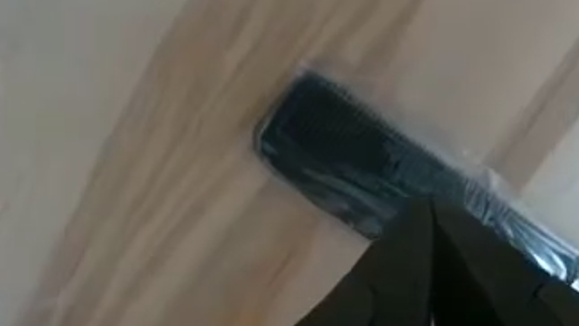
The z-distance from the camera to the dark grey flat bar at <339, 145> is 150 mm.
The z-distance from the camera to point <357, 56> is 143 mm.
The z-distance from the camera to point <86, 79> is 139 mm.
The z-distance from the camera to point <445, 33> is 143 mm.
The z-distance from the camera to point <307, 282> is 165 mm.
